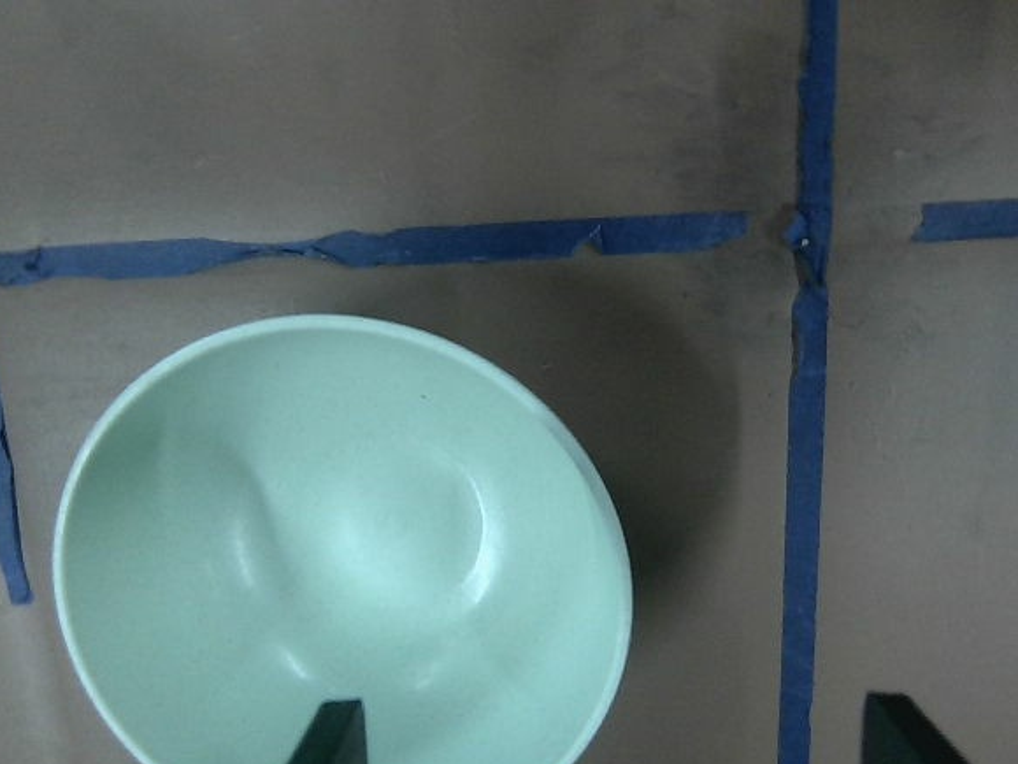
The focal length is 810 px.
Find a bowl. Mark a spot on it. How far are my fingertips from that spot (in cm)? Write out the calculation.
Where the fingertips would meet: pixel (611, 721), depth ≈ 16.0 cm
Bowl: pixel (322, 508), depth ≈ 23.7 cm
Forward = object depth - fingertip depth = 23.7 - 16.0 = 7.7 cm
Right of the fingertips ≈ -7.9 cm
Down from the fingertips ≈ -3.3 cm
Distance = sqrt(forward^2 + right^2 + down^2) = sqrt(7.7^2 + (-7.9)^2 + (-3.3)^2) = 11.5 cm
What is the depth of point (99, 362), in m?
0.231
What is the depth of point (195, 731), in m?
0.214
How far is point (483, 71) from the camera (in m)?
0.209
